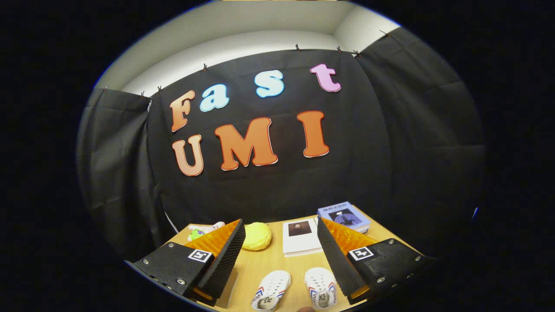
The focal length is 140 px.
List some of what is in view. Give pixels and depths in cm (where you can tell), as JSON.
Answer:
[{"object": "blue book", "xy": [344, 216], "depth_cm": 47.7}, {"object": "white booklet", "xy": [301, 236], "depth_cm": 50.0}, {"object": "small toy", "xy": [204, 229], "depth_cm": 51.8}, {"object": "yellow bun", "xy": [257, 236], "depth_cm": 47.7}, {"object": "table", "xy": [260, 268]}]

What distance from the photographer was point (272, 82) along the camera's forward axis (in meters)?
0.77

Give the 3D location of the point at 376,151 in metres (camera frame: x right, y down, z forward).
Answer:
(0.596, -0.078, 0.751)

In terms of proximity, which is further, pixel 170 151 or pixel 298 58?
pixel 170 151

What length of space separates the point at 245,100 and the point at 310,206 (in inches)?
33.40

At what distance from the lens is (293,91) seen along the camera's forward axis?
0.76m

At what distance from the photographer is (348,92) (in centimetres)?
74.5

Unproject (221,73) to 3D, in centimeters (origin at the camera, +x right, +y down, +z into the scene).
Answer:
(-43.8, -74.1, 77.8)

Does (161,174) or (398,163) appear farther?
(161,174)

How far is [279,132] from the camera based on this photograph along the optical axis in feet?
2.58

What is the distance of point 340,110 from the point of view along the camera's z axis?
761mm

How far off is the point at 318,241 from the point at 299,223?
6.70 inches

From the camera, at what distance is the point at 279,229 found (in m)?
0.62

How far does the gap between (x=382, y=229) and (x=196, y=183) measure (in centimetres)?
109.0

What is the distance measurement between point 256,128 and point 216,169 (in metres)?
0.38

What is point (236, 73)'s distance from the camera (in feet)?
2.52

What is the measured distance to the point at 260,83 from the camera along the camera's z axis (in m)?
0.77
